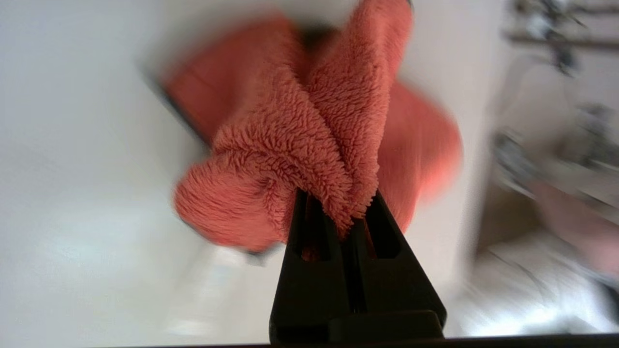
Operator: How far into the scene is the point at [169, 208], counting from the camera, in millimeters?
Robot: 189 millimeters.
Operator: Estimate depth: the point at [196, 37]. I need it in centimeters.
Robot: 17.9 centimeters.
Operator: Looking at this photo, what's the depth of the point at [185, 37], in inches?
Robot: 7.0 inches.
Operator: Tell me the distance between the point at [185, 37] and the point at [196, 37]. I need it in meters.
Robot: 0.006 meters.
